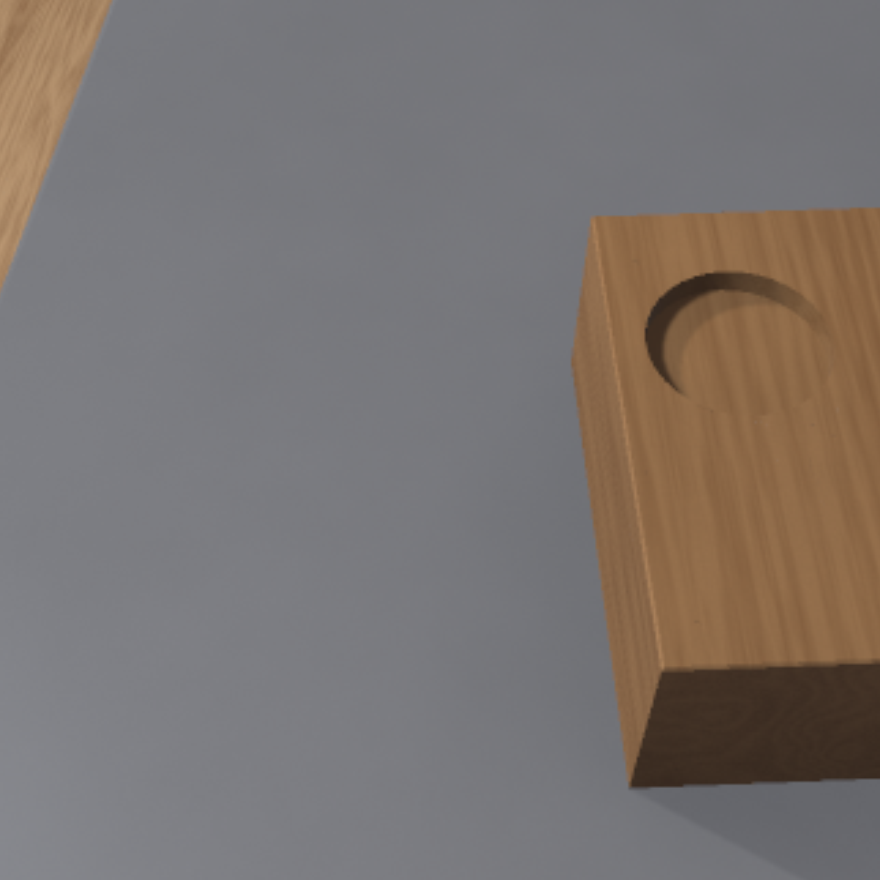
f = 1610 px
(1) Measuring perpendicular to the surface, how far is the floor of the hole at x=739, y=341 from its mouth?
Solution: 0.2 inches
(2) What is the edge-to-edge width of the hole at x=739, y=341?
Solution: 1.4 inches
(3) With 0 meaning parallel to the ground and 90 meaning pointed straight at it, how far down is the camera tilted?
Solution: 53 degrees
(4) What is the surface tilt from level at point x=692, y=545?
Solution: 0 degrees
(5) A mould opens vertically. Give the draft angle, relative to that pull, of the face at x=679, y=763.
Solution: 0 degrees
